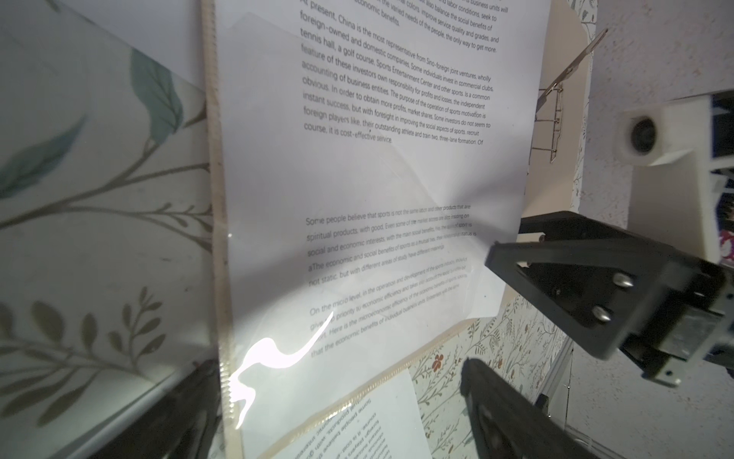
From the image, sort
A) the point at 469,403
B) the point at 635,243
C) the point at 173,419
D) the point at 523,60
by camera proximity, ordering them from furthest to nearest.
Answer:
the point at 523,60, the point at 635,243, the point at 469,403, the point at 173,419

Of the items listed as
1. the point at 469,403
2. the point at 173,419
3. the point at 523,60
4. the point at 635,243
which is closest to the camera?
the point at 173,419

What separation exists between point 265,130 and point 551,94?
0.341 metres

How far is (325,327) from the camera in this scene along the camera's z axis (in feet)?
0.412

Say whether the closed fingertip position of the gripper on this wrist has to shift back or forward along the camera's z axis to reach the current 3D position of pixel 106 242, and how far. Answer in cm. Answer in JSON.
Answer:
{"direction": "back", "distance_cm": 1.9}

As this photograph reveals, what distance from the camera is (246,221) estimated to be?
0.318 ft

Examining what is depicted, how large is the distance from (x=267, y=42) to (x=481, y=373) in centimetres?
13.2

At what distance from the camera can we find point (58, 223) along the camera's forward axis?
0.224ft

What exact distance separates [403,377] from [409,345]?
0.86 inches

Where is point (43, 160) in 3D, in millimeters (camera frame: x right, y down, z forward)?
(-77, -16, 66)

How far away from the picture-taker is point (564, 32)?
29.5cm

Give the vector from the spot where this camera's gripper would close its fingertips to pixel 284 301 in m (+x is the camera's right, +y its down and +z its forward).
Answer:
(-0.025, -0.021, 0.016)

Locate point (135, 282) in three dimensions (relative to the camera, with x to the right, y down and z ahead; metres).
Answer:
(-0.065, 0.016, 0.080)

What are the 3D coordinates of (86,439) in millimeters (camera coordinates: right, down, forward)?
(-77, 60, 77)

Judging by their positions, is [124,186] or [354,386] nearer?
[124,186]

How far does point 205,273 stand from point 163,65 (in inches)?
2.48

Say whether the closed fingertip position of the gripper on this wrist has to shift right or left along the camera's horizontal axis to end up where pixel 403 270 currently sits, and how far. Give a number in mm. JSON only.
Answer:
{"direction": "right", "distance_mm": 36}

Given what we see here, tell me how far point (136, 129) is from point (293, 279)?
72 mm

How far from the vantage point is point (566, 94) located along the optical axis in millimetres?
322

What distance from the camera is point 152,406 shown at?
0.086 m

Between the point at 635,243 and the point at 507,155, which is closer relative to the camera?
the point at 635,243

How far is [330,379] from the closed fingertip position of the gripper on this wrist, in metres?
0.044

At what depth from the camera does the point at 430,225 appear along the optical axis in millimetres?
171

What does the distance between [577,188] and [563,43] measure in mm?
239

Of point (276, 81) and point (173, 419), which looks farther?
point (276, 81)

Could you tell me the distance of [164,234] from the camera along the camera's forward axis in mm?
83

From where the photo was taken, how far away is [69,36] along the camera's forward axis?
2.59 inches
